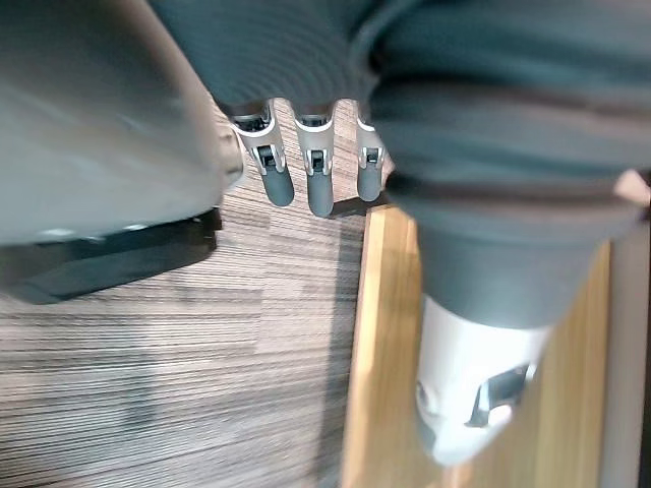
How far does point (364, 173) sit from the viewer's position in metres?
0.155

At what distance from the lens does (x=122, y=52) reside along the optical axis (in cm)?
10.8

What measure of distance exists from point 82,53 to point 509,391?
0.512ft

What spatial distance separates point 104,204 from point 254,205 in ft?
1.147

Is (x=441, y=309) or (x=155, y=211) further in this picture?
(x=155, y=211)

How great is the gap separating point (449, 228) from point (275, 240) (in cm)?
45.8

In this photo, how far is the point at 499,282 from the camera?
0.061 meters

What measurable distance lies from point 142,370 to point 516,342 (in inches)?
17.98

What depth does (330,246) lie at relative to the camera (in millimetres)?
568

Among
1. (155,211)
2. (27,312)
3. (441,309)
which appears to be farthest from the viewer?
(27,312)

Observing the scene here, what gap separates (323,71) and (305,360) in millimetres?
529

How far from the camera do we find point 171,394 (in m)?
0.416

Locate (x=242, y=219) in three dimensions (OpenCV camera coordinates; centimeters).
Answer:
(-14.1, -5.0, 47.0)

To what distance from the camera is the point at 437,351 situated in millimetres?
76

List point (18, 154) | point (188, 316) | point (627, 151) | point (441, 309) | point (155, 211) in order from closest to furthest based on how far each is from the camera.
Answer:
point (627, 151) → point (441, 309) → point (18, 154) → point (155, 211) → point (188, 316)

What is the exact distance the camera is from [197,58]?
0.061 meters

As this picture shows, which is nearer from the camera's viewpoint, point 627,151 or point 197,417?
point 627,151

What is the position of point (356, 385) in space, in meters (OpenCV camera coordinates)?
(0.032, 0.205, 0.475)

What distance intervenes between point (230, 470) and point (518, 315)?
1.786ft

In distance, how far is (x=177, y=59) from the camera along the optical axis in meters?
0.126

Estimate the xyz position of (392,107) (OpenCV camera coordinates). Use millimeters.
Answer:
(10, -26, 55)

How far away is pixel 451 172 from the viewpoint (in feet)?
0.186

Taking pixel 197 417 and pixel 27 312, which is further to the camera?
pixel 197 417
